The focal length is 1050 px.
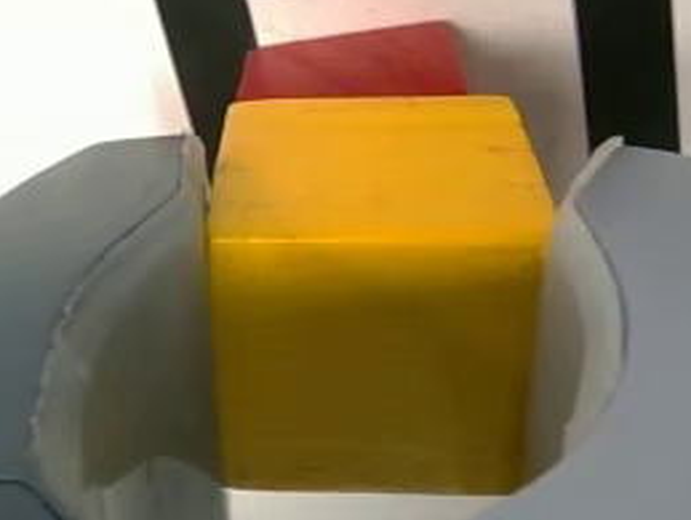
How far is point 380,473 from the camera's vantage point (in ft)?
0.42

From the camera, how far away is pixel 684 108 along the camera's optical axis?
219mm

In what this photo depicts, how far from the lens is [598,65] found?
215 millimetres

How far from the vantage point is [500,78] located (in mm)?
215

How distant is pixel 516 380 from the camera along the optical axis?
0.12 meters

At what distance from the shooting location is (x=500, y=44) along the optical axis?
21.2cm

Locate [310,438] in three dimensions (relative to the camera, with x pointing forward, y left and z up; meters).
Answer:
(0.125, 0.004, -0.021)

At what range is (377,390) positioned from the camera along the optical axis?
0.12 metres

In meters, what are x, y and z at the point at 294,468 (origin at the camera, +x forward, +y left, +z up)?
(0.127, 0.006, -0.025)

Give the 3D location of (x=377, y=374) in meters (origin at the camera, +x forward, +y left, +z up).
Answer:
(0.120, -0.003, -0.013)

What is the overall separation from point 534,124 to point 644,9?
0.098 feet

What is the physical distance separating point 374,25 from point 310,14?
13 millimetres

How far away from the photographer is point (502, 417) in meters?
0.12

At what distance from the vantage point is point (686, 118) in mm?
221
